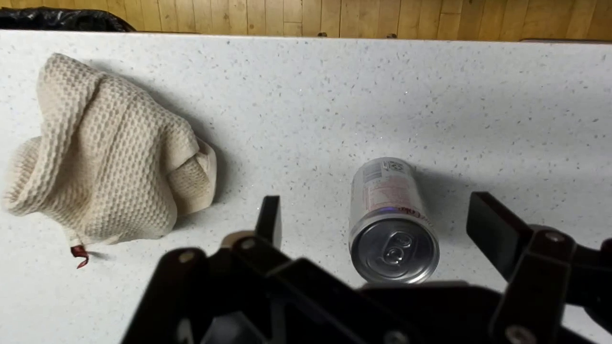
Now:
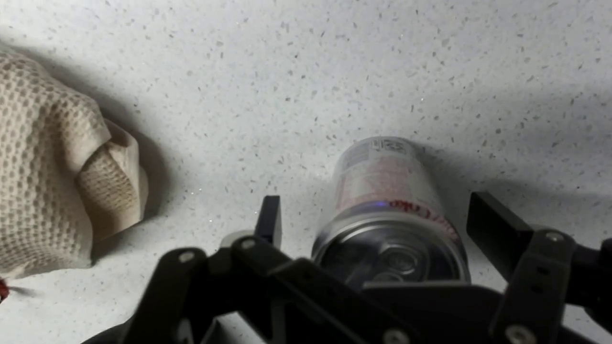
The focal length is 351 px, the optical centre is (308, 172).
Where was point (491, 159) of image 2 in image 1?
[460, 176]
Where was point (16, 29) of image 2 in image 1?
[125, 62]
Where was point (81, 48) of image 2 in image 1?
[174, 80]
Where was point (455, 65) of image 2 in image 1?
[440, 114]
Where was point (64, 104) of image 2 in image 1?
[172, 125]
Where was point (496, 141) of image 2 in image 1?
[463, 165]
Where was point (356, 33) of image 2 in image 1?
[375, 88]
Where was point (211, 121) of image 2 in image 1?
[266, 138]
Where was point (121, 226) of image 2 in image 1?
[192, 209]
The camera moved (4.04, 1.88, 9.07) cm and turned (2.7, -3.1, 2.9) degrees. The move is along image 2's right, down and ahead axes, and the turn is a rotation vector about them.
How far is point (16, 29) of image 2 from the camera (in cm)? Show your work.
Match in image 1: (125, 62)
Lens distortion: small
With the camera's turn undone = (125, 62) rotated by (-2.7, 3.1, -2.9) degrees = (146, 91)
Parallax in x = 146 - 16 = 130 px
Pixels from centre = 146 - 308 = -162 px
Depth = (focal length * move right - pixels from centre * move ahead) / parallax = (351 * 4.04 - (-162) * 9.07) / 130 = (1418.04 - (-1469.34)) / 130 = 2887.38 / 130 = 22.2 cm
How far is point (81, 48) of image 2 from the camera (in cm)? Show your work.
Match in image 1: (174, 80)
Lens distortion: small
With the camera's turn undone = (174, 80) rotated by (-2.7, 3.1, -2.9) degrees = (193, 105)
Parallax in x = 193 - 81 = 112 px
Pixels from centre = 193 - 308 = -115 px
Depth = (focal length * move right - pixels from centre * move ahead) / parallax = (351 * 4.04 - (-115) * 9.07) / 112 = (1418.04 - (-1043.05)) / 112 = 2461.09 / 112 = 22.0 cm
